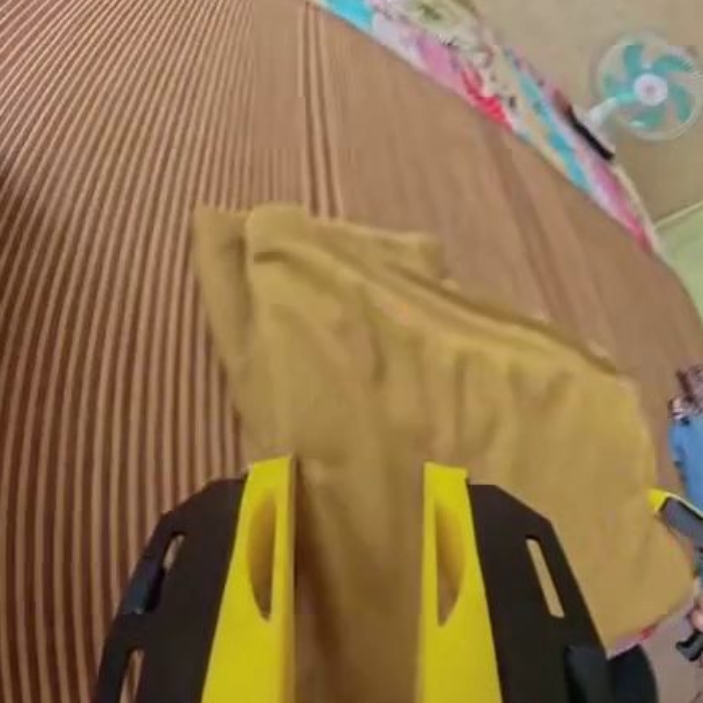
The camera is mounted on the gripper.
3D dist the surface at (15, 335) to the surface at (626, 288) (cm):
89.0
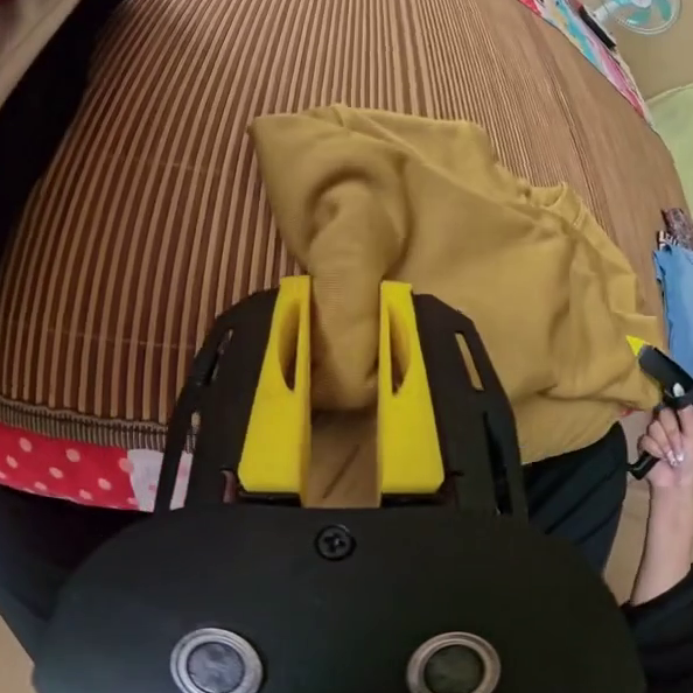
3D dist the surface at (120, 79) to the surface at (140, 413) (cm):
19.0
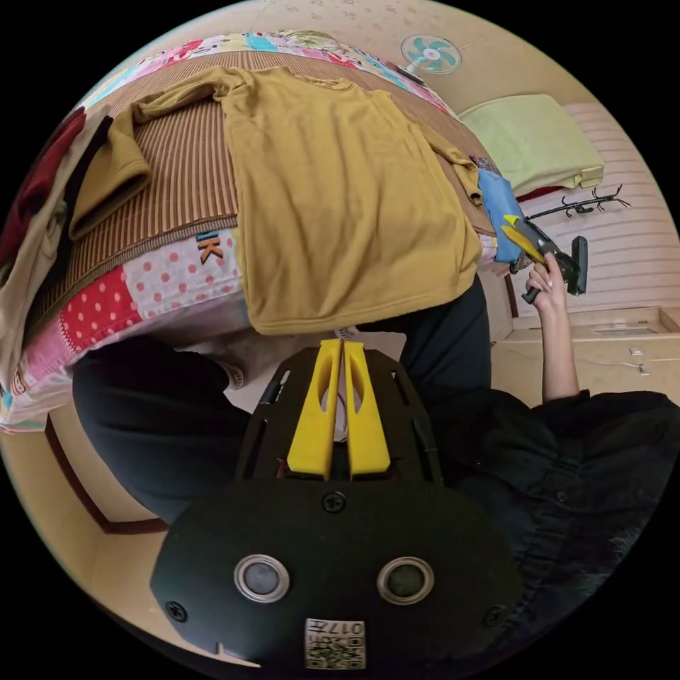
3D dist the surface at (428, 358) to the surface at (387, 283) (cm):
16.7
